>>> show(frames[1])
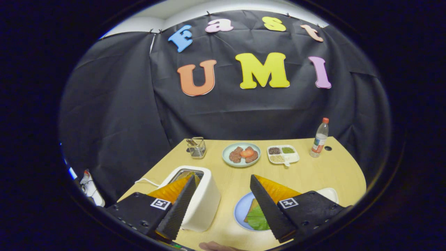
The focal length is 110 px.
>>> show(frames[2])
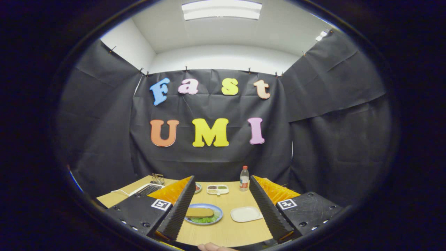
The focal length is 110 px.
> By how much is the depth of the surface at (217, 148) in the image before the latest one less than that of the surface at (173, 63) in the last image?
49.5 cm
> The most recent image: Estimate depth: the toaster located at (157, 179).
62.5 cm
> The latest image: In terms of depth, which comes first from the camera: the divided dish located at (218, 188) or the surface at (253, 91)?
The divided dish located at (218, 188)
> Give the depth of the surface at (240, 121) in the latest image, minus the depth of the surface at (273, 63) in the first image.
53.3 cm
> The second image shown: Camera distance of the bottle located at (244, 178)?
68.9 cm
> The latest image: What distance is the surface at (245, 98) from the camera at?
116.9 cm
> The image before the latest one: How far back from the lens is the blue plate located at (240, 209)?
25.2 cm
